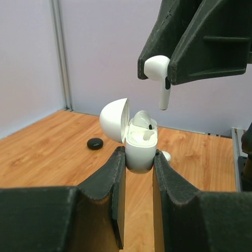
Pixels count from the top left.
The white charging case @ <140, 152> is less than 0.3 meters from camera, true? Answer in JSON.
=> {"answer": true}
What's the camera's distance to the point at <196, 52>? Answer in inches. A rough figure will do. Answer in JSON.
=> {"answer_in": 5}
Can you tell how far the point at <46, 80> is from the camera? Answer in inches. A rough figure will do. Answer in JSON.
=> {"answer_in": 34}
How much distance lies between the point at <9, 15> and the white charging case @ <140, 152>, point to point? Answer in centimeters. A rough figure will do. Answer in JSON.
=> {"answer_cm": 77}
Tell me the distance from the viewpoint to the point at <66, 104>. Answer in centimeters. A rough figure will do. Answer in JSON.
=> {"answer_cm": 100}
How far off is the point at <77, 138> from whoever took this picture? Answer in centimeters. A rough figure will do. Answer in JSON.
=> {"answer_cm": 69}
